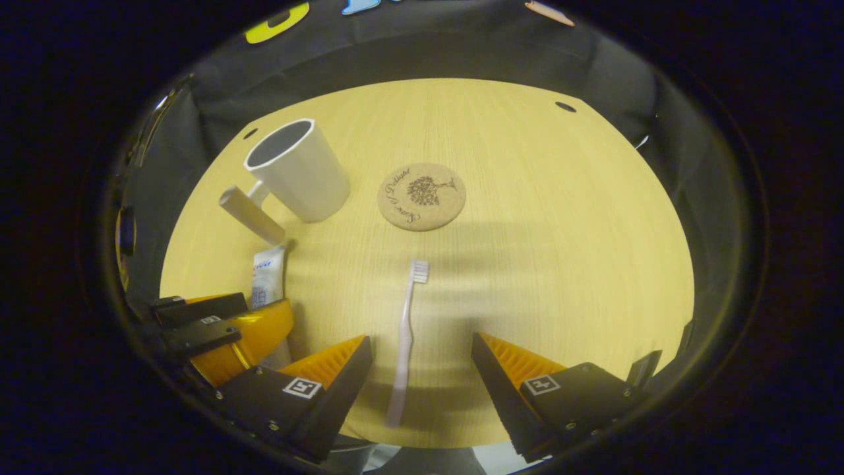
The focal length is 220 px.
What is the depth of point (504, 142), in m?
0.238
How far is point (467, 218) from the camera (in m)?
0.192
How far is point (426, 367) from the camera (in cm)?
14.5
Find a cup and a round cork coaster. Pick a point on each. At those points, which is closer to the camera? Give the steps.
Cup: pixel (291, 160), depth ~ 12.5 cm
Round cork coaster: pixel (423, 189), depth ~ 20.6 cm
Comparison: 12.5 < 20.6
Closer to the camera: cup
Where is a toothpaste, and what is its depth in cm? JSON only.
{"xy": [268, 262], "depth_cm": 18.5}
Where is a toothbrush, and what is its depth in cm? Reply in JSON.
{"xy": [417, 276], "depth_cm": 17.4}
